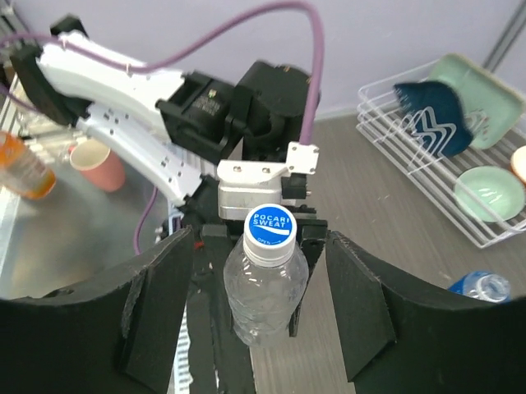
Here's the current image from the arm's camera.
Since the blue-labelled bottle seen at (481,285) won't move, the white bottle cap seen at (271,227) must go to the right in the image to meet it.
Judged by distance to the camera, the blue-labelled bottle versus the white bottle cap seen at (271,227) is farther.
